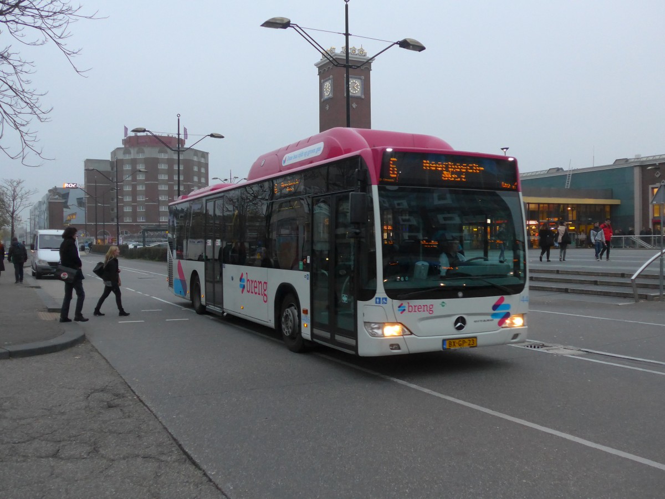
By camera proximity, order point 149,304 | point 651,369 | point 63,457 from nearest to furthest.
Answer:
1. point 63,457
2. point 651,369
3. point 149,304

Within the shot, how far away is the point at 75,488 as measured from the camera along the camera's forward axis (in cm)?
428

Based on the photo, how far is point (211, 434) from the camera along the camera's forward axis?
5445 mm

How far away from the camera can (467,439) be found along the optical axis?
5.25 meters

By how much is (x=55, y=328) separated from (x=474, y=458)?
29.1ft

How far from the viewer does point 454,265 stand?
767 cm

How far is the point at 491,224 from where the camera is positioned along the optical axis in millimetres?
7949

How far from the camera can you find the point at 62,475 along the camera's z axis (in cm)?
452

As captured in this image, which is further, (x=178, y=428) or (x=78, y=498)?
(x=178, y=428)

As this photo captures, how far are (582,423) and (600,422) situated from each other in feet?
0.62

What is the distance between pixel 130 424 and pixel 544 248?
24124 millimetres

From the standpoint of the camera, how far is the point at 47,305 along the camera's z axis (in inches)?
618

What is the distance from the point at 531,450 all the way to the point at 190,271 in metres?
11.5

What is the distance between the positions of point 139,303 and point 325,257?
10.9 metres

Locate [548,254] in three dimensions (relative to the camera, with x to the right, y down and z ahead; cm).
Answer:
(936, 23, 2638)

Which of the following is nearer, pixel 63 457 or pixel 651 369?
pixel 63 457

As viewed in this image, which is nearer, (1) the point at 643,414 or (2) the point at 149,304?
(1) the point at 643,414

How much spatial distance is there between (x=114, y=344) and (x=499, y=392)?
21.7ft

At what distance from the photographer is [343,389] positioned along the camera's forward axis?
7145mm

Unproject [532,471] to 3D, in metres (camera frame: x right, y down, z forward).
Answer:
(1.48, 1.64, 4.51)

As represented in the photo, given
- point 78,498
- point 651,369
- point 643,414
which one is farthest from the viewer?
point 651,369

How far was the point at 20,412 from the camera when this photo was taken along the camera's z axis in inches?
245

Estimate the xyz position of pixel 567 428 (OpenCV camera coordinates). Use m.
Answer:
(2.13, 1.63, 5.53)
